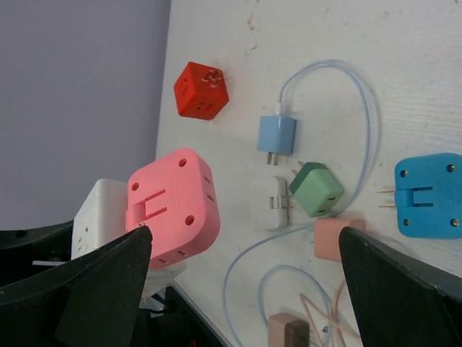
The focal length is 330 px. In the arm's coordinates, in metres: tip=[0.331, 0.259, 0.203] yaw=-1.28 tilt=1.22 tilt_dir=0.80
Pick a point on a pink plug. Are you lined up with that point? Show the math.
Pink plug: pixel (171, 192)
Going straight down, the gripper lands at: (423, 229)
Gap right in the picture ≈ -0.056 m
Gap up in the picture ≈ 0.023 m
Picture right, in the arm's axes = (cos(yaw), sin(yaw)) = (cos(-1.28), sin(-1.28)) = (0.287, -0.958)
Picture up, in the arm's axes = (-sin(yaw), cos(yaw)) = (0.958, 0.287)
Move = gap right × picture right + gap up × picture up = -0.056 × (0.287, -0.958) + 0.023 × (0.958, 0.287) = (0.006, 0.060) m
Target = tip + move = (0.331, 0.259) + (0.006, 0.060) = (0.337, 0.319) m
Distance to move = √(0.006² + 0.060²) = 0.060 m
Lined up (within 0.02 m)? 0.060 ≥ 0.02, so no
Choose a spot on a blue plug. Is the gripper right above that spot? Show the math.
Blue plug: pixel (436, 183)
Going straight down, the gripper lands at: (423, 229)
Gap right in the picture ≈ 0.013 m
Gap up in the picture ≈ 0.035 m
Picture right, in the arm's axes = (cos(yaw), sin(yaw)) = (cos(-1.28), sin(-1.28)) = (0.287, -0.958)
Picture up, in the arm's axes = (-sin(yaw), cos(yaw)) = (0.958, 0.287)
Move = gap right × picture right + gap up × picture up = 0.013 × (0.287, -0.958) + 0.035 × (0.958, 0.287) = (0.037, -0.002) m
Target = tip + move = (0.331, 0.259) + (0.037, -0.002) = (0.368, 0.257) m
Distance to move = √(0.037² + (-0.002)²) = 0.037 m
Lined up (within 0.02 m)? 0.037 ≥ 0.02, so no
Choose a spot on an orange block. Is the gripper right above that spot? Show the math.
Orange block: pixel (201, 96)
Going straight down, the gripper lands at: (423, 229)
Gap right in the picture ≈ -0.287 m
Gap up in the picture ≈ 0.186 m
Picture right, in the arm's axes = (cos(yaw), sin(yaw)) = (cos(-1.28), sin(-1.28)) = (0.287, -0.958)
Picture up, in the arm's axes = (-sin(yaw), cos(yaw)) = (0.958, 0.287)
Move = gap right × picture right + gap up × picture up = -0.287 × (0.287, -0.958) + 0.186 × (0.958, 0.287) = (0.096, 0.328) m
Target = tip + move = (0.331, 0.259) + (0.096, 0.328) = (0.427, 0.587) m
Distance to move = √(0.096² + 0.328²) = 0.342 m
Lined up (within 0.02 m)? 0.342 ≥ 0.02, so no
